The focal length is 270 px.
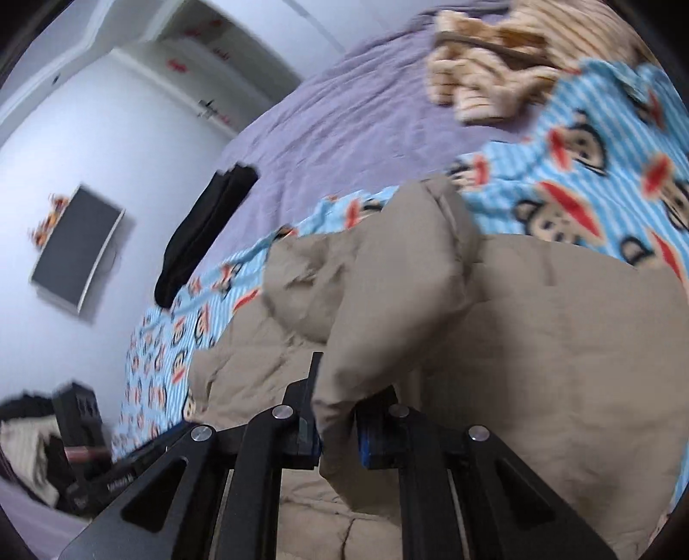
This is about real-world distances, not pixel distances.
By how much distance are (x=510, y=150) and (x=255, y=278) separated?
15.46 inches

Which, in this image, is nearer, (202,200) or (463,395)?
(463,395)

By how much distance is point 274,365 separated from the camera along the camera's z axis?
252mm

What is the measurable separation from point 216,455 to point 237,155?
3.775 ft

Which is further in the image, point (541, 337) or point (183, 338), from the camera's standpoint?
point (183, 338)

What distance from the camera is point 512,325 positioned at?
5.68 inches

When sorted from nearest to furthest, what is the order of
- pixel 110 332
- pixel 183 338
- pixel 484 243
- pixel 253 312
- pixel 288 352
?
1. pixel 484 243
2. pixel 288 352
3. pixel 253 312
4. pixel 183 338
5. pixel 110 332

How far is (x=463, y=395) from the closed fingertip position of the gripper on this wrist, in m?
0.082

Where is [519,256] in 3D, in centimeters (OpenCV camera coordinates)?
(13.4, -2.8, 15.9)

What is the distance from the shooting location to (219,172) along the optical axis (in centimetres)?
75.0

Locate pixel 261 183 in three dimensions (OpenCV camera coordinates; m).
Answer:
(-0.181, -0.265, 0.578)

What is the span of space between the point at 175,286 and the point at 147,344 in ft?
0.770

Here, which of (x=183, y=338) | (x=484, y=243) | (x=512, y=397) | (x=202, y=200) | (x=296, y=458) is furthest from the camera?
(x=202, y=200)

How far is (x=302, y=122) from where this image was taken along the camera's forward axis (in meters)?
0.616

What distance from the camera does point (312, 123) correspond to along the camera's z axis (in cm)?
56.7

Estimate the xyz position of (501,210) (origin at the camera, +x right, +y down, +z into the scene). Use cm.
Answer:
(15.1, -7.7, 20.0)

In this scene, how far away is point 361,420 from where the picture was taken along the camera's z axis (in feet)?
0.249

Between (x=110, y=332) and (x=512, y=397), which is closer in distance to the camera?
(x=512, y=397)

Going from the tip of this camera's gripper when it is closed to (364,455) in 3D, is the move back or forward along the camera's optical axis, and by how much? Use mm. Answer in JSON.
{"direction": "back", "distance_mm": 63}

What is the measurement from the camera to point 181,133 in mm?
1533

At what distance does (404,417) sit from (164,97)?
246.7 cm

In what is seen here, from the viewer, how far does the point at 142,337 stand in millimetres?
715

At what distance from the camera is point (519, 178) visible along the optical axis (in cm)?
19.0

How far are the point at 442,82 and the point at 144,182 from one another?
76.12 inches

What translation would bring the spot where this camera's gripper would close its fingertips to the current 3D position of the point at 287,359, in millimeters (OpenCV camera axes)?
(-49, 27, 122)

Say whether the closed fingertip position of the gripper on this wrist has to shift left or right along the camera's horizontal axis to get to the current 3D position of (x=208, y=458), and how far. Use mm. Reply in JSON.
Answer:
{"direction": "left", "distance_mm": 36}

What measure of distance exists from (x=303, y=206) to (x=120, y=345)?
162.2 cm
